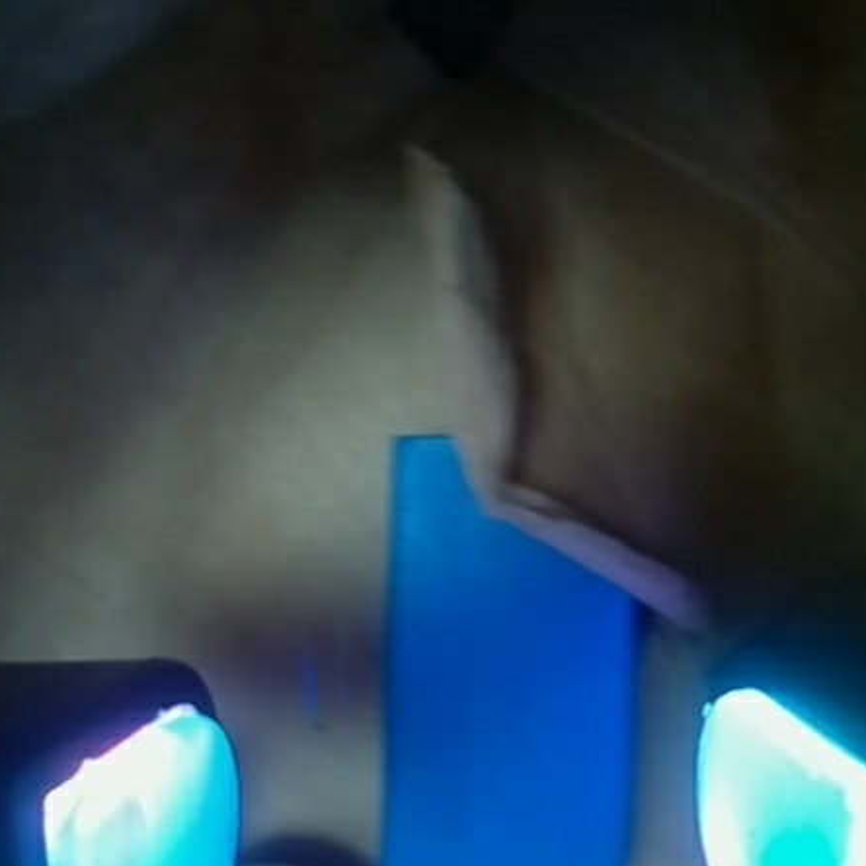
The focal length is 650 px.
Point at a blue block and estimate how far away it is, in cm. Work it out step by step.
Position in the image: (510, 642)
Endpoints: (387, 686), (635, 691)
Span in the image = √((635 - 387)² + (691 - 686)²) = 248 px
True span ≈ 2.9 cm
Depth = focal length · true span / span in the image = 650 · 2.9 / 248 = 7.6 cm
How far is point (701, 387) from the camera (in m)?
0.08
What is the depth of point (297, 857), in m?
0.09
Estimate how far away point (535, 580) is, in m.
0.07
